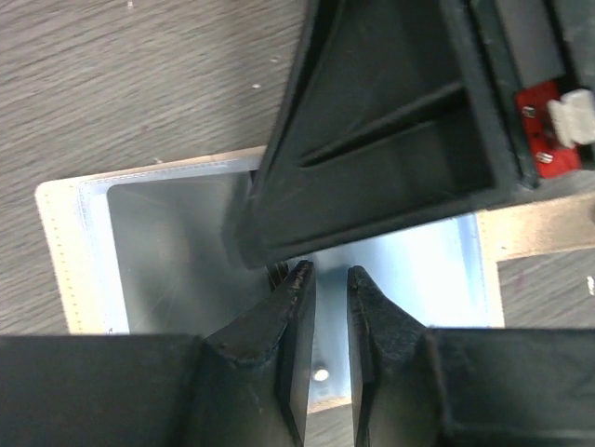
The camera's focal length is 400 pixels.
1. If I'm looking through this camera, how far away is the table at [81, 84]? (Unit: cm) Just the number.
14.8
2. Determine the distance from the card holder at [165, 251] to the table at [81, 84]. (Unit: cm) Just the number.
6.5
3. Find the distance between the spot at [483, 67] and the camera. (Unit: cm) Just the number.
8.1
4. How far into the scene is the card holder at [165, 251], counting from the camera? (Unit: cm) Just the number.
14.8
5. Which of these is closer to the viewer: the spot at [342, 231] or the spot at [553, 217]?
spot at [342, 231]
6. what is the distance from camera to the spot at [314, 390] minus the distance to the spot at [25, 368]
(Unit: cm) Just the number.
12.1
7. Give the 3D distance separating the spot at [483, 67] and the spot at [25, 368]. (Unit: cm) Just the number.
8.9
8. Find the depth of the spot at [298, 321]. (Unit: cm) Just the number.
10.2
